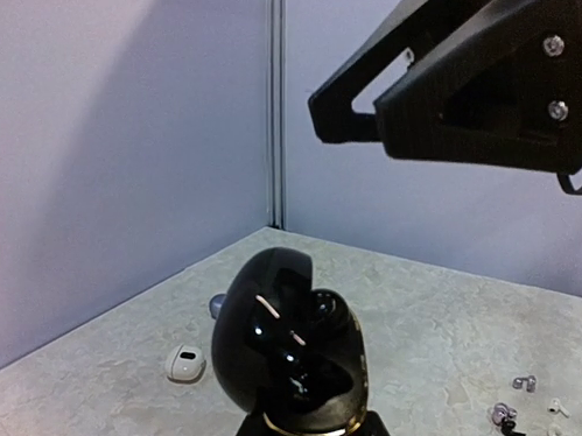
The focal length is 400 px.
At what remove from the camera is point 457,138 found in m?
0.099

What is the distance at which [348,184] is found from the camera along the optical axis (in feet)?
2.821

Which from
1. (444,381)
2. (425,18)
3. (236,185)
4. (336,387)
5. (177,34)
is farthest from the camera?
(236,185)

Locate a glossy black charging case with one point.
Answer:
(291, 358)

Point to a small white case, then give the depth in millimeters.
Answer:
[184, 363], 445 millimeters

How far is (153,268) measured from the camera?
2.227ft

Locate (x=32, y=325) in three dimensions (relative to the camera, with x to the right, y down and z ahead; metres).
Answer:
(-0.383, 0.156, 0.486)

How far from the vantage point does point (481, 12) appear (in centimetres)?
9.7

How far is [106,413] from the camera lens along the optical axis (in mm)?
382

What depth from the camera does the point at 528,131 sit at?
10.6 cm

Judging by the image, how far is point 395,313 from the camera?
0.579 metres

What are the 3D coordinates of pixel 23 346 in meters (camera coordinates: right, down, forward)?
(-0.396, 0.187, 0.475)

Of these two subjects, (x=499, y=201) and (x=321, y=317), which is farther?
(x=499, y=201)

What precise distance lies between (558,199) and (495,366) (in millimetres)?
367

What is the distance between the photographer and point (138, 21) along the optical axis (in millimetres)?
548

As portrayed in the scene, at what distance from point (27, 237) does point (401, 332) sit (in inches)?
21.37

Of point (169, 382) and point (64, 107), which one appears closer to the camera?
point (169, 382)

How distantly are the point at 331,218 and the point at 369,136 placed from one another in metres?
0.781

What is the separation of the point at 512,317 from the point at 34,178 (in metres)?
0.732
